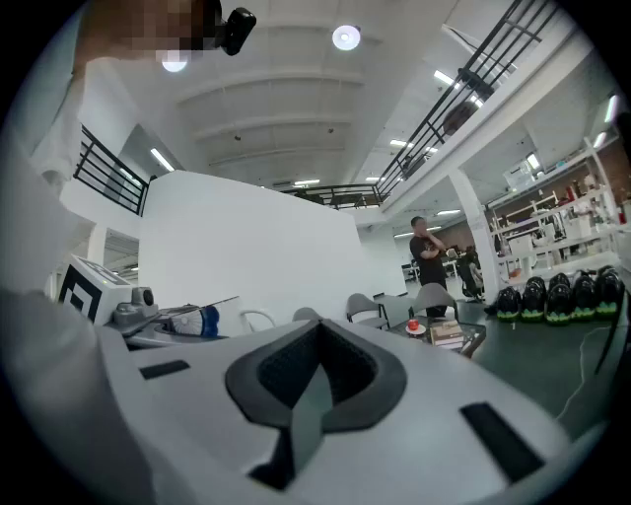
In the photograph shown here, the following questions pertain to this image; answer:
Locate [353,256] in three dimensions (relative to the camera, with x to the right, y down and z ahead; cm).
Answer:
(56.0, 9.0, 217.0)

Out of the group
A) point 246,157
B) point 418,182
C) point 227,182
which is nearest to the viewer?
point 227,182

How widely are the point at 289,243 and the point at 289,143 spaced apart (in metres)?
4.372

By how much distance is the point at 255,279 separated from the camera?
1.826 metres

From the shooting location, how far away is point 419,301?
1.433 meters

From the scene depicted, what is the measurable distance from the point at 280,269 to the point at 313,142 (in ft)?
15.964

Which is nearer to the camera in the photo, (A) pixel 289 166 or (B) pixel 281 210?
(B) pixel 281 210

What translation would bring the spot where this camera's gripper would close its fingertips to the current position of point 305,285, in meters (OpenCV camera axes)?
(-0.134, 0.407, 1.833)

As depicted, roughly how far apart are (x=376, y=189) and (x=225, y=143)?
5082 millimetres

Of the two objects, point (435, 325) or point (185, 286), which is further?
point (185, 286)

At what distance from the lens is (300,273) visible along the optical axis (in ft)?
6.431

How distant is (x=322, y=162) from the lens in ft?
18.146

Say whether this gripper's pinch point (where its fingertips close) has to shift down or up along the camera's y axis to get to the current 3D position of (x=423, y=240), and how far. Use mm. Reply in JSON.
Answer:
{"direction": "up", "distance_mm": 189}

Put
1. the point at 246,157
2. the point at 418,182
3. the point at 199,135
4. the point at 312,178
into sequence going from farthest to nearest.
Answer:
the point at 312,178 → the point at 246,157 → the point at 199,135 → the point at 418,182

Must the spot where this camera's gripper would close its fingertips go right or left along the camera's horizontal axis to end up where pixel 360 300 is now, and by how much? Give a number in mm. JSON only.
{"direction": "right", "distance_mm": 635}

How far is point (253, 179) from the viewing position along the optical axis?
5.682 meters

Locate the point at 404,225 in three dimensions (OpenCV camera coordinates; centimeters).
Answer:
(359.1, -103.1, 545.2)

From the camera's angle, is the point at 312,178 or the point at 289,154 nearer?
the point at 289,154

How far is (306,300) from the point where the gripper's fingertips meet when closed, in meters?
1.895

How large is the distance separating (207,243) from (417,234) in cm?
283.0

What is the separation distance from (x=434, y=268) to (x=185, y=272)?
320.3cm

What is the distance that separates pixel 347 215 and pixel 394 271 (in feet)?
12.472

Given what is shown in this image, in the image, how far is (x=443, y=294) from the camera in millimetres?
1279

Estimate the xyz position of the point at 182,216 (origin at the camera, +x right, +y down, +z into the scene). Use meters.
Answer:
(-1.998, -0.518, 1.773)

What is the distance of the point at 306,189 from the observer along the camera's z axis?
3.901m

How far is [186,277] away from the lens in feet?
5.348

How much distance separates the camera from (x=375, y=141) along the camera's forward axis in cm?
373.4
